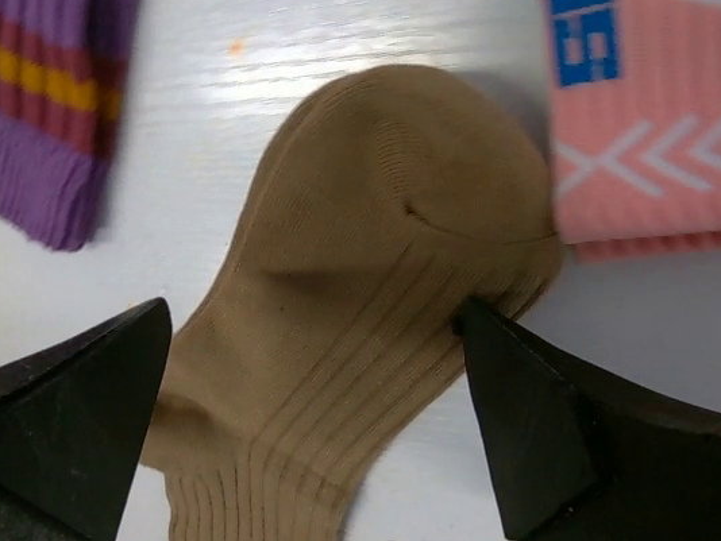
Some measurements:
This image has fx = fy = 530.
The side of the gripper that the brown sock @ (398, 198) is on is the right.
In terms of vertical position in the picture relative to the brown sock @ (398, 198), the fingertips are further down.
